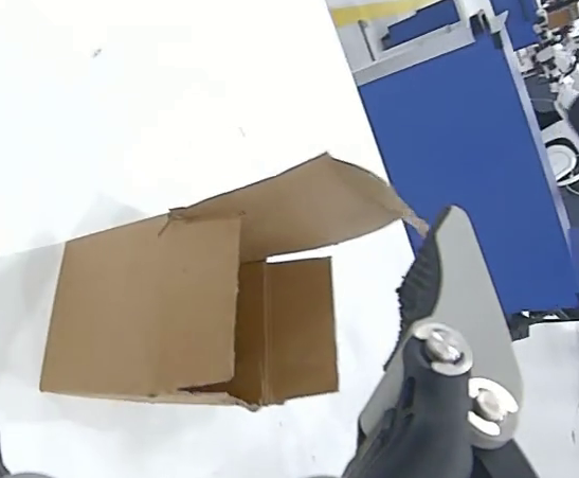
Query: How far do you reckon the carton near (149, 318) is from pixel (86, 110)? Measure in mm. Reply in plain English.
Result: The straight-line distance between the carton near (149, 318) and pixel (86, 110) is 146 mm.
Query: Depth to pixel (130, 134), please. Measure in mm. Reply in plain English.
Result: Pixel (130, 134) appears at a camera distance of 320 mm.
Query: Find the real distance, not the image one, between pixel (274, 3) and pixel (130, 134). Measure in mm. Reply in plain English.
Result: In the real scene, pixel (274, 3) and pixel (130, 134) are separated by 297 mm, point to point.
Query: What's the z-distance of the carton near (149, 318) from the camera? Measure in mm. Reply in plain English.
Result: From where the picture was taken, the carton near (149, 318) is about 224 mm away.
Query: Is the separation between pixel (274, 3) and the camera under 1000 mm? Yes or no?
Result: yes
